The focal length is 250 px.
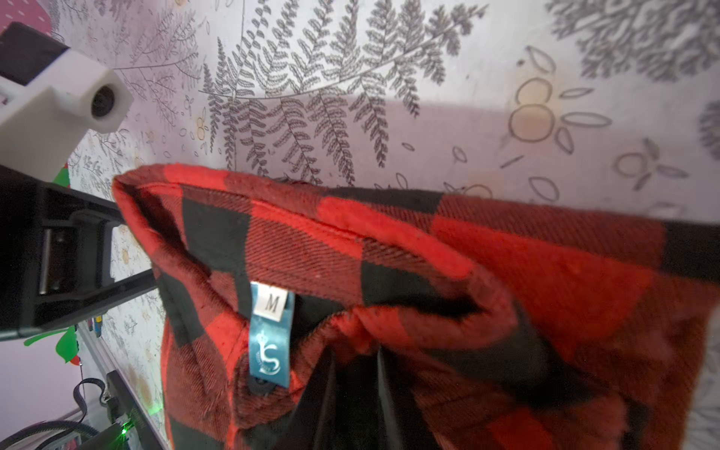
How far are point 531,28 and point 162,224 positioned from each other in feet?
0.504

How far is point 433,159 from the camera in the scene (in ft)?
0.292

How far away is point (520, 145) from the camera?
7.5cm

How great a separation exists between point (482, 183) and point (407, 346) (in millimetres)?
55

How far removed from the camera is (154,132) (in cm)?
20.4

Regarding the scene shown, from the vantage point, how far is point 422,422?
6.1 centimetres

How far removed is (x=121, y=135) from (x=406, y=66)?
28.9 cm

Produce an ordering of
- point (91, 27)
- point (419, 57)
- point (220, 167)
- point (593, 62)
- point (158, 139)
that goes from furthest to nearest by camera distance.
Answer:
point (91, 27) → point (158, 139) → point (220, 167) → point (419, 57) → point (593, 62)

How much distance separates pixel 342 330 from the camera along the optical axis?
8.9cm

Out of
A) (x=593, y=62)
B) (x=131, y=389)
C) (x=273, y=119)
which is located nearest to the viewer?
(x=593, y=62)

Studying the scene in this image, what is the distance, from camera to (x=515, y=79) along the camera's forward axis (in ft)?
0.241

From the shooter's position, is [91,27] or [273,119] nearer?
[273,119]

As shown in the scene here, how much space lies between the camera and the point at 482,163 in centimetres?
8.1

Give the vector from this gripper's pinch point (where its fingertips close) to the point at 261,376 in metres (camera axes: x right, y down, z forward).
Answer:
(-0.037, 0.008, 0.006)

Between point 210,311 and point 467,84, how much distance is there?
13.0 centimetres

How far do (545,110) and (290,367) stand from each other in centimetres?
11.7

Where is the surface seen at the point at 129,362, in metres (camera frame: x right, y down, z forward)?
(-0.301, 0.178, 0.333)

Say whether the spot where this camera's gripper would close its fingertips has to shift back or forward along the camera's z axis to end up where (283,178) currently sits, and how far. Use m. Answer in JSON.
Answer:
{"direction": "forward", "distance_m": 0.036}

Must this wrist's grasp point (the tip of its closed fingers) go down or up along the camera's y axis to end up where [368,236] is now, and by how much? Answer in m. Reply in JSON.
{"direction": "up", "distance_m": 0.045}

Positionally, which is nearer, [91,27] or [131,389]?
[91,27]

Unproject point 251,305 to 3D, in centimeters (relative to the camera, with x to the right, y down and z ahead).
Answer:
(-4.4, 3.3, 10.5)

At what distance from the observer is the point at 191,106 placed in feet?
0.556

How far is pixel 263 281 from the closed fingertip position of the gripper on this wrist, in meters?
0.045

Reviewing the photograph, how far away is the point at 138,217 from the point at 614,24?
0.174 m

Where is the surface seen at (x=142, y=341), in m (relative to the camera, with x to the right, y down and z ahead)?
(-0.247, 0.133, 0.291)

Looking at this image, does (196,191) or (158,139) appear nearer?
(196,191)

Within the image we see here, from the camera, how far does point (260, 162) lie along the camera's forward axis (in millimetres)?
138
